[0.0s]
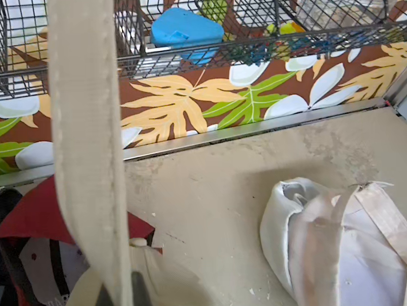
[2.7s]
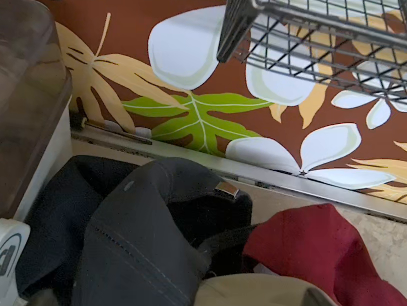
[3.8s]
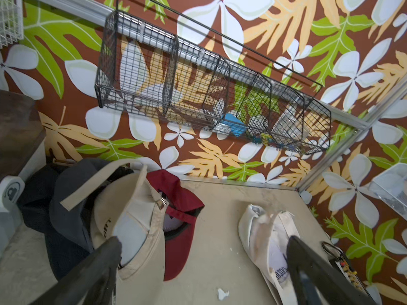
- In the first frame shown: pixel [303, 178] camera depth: 62.4 cm.
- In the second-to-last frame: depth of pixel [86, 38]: 35.3 cm.
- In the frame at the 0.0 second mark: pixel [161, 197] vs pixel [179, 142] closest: Pixel [161, 197].
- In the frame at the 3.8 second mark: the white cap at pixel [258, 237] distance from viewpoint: 48.1 cm.
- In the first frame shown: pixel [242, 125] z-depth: 69.4 cm.
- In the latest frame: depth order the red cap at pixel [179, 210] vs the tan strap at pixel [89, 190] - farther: The red cap.
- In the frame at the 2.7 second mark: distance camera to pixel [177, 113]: 43.4 cm.
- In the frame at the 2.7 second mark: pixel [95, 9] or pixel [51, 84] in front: Pixel [51, 84].
